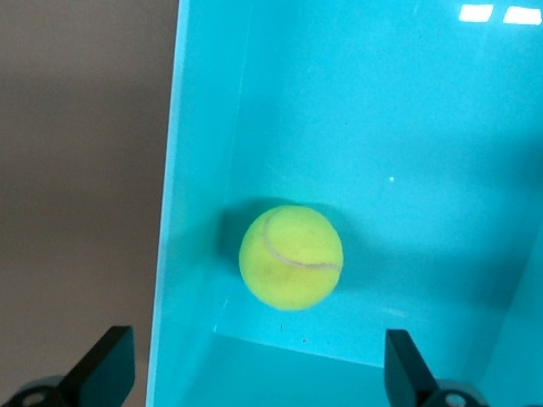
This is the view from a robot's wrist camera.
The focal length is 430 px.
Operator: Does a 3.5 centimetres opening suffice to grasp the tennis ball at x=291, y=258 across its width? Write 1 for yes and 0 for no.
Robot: 0
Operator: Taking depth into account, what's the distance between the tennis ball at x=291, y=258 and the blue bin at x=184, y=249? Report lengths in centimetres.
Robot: 6.1
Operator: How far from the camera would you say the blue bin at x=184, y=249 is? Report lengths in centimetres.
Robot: 23.4
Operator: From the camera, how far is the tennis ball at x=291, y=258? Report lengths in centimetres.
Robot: 24.8
